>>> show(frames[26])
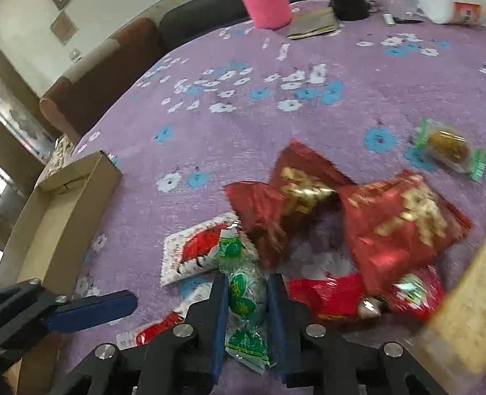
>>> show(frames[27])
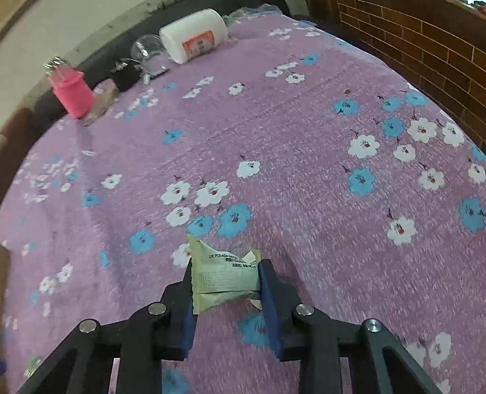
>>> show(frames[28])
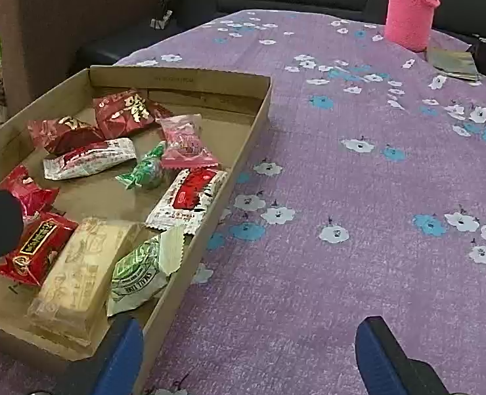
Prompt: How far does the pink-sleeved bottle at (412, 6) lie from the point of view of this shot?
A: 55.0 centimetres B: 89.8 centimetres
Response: A

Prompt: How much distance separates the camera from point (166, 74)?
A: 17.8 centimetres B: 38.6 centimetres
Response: B

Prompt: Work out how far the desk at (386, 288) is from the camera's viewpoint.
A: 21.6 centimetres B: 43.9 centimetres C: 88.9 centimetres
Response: A

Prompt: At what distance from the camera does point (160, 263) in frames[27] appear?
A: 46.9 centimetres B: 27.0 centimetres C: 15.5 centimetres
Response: C

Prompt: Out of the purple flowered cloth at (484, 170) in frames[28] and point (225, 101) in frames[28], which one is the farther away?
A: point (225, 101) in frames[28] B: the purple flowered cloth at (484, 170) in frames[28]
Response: A

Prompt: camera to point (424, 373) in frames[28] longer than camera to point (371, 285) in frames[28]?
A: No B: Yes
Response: A

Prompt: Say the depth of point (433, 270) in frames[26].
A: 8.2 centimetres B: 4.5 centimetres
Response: A

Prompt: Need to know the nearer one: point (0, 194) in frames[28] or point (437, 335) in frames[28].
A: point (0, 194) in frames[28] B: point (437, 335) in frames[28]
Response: A

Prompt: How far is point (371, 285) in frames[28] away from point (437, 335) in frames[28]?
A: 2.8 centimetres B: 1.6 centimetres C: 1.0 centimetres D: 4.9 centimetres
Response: D

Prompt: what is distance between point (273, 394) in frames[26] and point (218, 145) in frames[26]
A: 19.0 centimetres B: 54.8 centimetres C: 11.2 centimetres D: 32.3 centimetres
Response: A

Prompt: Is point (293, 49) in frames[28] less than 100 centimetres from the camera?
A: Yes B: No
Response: A

